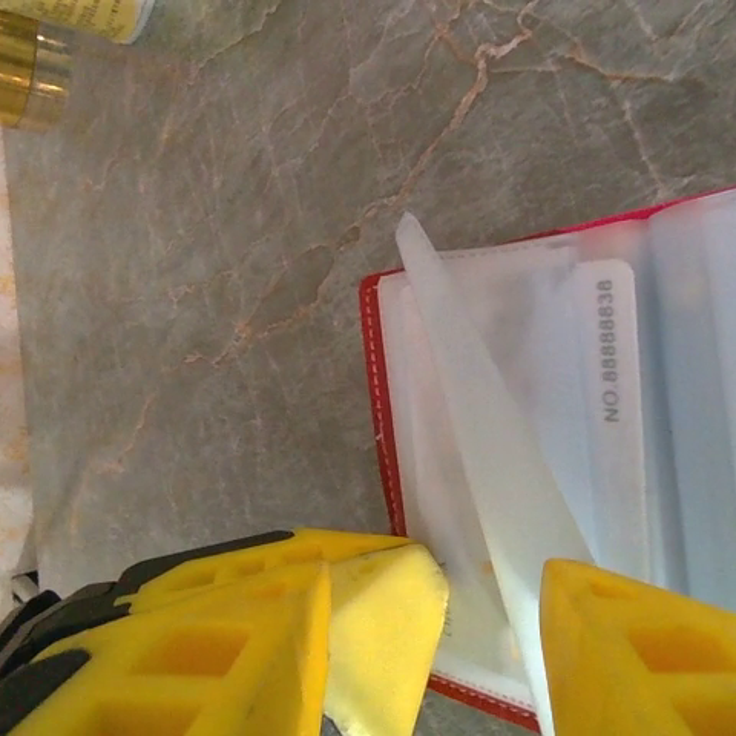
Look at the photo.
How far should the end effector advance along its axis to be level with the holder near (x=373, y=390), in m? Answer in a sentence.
Only counting the approach direction, the holder near (x=373, y=390) is forward of the fingertip plane by 0.066 metres.
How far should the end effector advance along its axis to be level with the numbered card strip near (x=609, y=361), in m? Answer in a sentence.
Only counting the approach direction, the numbered card strip near (x=609, y=361) is forward of the fingertip plane by 0.024 metres.
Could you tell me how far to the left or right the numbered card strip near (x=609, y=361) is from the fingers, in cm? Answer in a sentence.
To line the gripper up with the numbered card strip near (x=609, y=361), it needs to move 2.9 centimetres right.
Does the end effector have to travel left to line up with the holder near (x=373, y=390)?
yes
